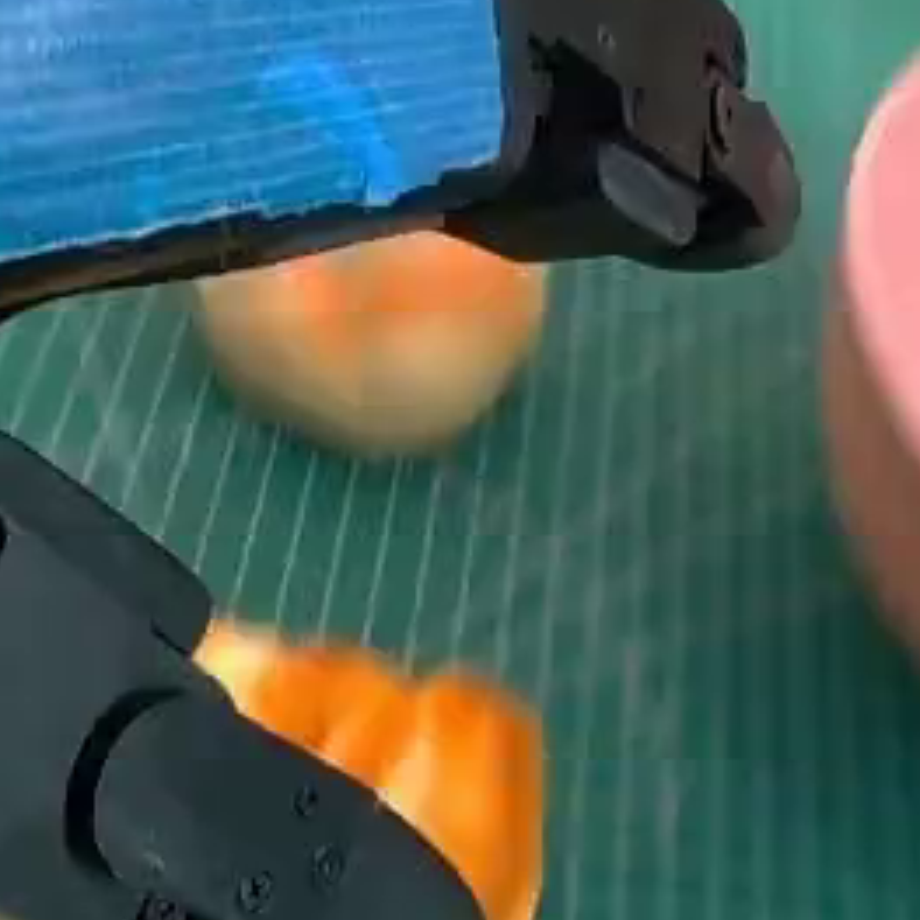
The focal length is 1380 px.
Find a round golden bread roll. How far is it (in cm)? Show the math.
Position in the image: (383, 344)
Endpoints: (230, 384), (544, 312)
Apparent size = √((544 - 230)² + (384 - 312)²) = 322 px
Real size ≈ 7.2 cm
Depth = focal length · real size / apparent size = 1380 · 7.2 / 322 = 30.9 cm
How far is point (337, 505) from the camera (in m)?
0.30
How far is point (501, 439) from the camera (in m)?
0.32
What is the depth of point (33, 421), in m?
0.30
